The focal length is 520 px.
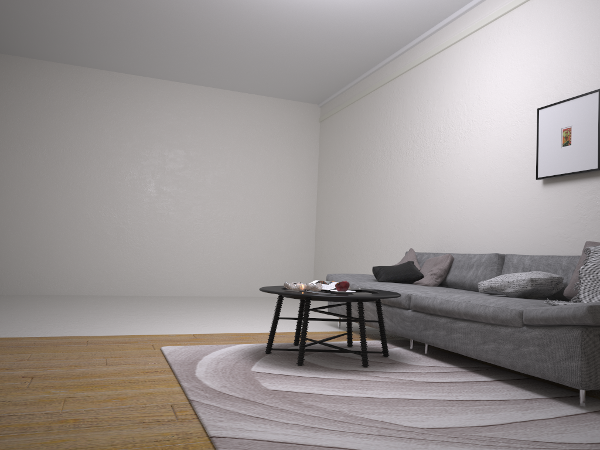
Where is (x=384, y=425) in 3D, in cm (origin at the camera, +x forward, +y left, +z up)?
(205, -25, -79)

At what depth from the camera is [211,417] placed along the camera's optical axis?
2.06 meters

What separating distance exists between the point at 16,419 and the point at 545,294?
9.73 ft

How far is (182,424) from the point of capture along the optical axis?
6.55 ft

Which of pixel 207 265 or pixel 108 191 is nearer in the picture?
pixel 108 191

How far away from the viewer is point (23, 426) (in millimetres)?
1900

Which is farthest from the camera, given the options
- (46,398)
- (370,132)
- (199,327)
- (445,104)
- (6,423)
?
(370,132)

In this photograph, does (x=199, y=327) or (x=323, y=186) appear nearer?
(x=199, y=327)

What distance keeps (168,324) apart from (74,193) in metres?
3.52

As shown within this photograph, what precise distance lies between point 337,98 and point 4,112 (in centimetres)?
465

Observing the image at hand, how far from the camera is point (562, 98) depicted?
13.2 ft

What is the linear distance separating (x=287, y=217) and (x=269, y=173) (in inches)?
30.6

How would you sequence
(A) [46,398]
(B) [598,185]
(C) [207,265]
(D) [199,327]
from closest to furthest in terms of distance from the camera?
(A) [46,398] → (B) [598,185] → (D) [199,327] → (C) [207,265]

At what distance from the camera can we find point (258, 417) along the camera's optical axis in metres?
2.08

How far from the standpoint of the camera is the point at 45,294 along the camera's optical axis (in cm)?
705

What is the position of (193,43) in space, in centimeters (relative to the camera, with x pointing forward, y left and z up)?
(634, 155, 223)

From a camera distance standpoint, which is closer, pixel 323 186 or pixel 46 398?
pixel 46 398

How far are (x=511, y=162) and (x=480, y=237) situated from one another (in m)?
0.75

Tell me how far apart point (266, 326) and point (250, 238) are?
3443 millimetres

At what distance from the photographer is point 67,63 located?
7.24 meters

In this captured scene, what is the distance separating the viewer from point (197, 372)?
282cm

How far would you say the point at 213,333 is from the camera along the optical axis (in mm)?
4349

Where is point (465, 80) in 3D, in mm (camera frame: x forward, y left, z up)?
(5149, -1435, 1438)
